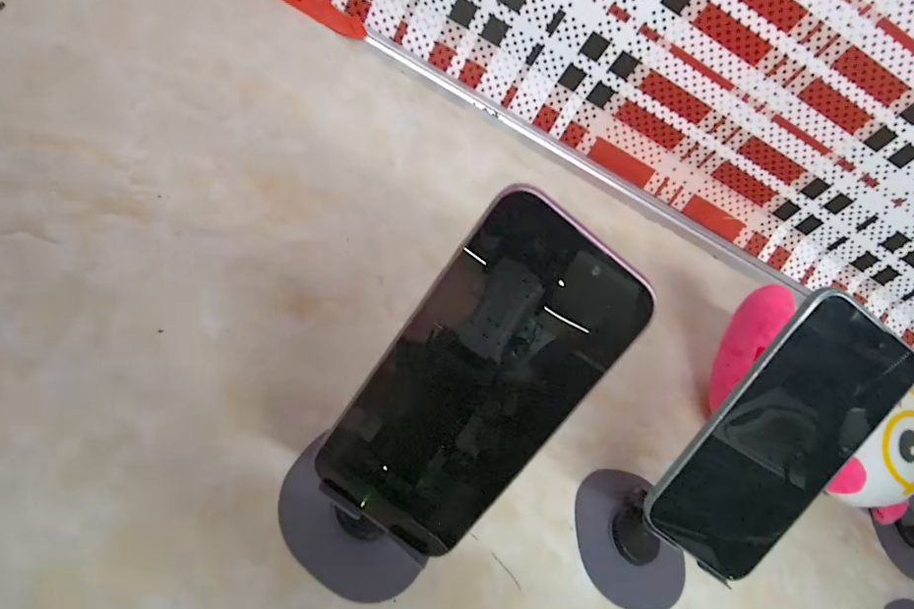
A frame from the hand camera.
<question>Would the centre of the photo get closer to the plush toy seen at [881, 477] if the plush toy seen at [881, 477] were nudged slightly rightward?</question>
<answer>no</answer>
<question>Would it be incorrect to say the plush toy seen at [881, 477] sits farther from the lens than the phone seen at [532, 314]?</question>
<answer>no</answer>
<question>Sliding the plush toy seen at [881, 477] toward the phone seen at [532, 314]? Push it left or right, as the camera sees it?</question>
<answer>left</answer>
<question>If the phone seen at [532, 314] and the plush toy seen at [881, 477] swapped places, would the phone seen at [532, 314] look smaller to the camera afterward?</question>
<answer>yes</answer>
